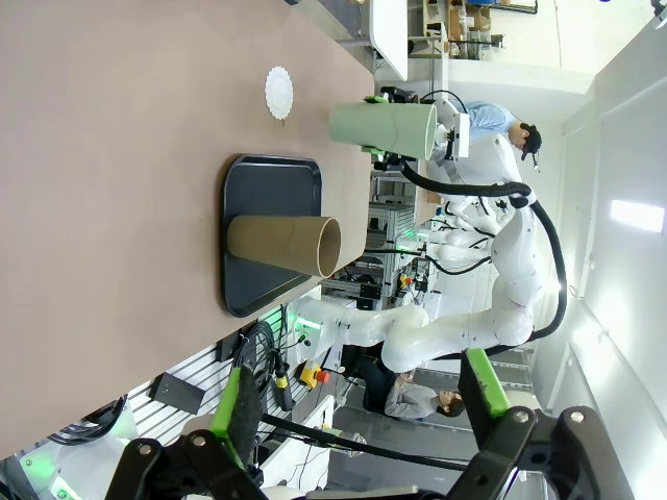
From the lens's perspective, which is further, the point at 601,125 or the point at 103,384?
the point at 601,125

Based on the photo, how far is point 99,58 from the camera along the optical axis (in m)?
0.298

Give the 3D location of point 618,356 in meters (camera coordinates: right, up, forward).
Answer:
(2.626, -0.942, 2.664)

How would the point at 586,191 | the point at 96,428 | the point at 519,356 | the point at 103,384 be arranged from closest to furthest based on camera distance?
the point at 103,384, the point at 96,428, the point at 586,191, the point at 519,356

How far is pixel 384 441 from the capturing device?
365.5 cm

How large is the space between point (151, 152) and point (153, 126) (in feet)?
0.102

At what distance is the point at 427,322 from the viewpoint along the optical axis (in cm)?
104.9

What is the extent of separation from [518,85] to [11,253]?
14.559 feet

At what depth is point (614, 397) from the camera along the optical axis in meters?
2.578

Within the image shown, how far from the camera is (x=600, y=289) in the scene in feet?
10.643

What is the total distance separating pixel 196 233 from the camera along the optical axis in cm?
49.8

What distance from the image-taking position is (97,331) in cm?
35.4

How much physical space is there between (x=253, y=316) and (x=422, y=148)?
39.8 centimetres

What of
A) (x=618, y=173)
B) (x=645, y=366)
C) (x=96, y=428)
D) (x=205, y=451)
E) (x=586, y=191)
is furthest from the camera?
(x=586, y=191)

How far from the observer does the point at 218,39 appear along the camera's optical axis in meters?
0.459

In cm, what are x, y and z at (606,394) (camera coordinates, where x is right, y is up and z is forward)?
(259.2, -132.7, 272.8)

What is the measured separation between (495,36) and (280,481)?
210.03 inches

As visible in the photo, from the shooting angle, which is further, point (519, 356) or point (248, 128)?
point (519, 356)

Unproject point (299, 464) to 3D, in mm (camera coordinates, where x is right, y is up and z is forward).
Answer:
(-113, -720, 1154)

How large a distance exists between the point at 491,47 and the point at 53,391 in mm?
5545

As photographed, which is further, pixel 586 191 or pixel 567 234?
pixel 567 234

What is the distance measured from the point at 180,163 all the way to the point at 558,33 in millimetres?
5536

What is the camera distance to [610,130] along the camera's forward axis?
3.111 m
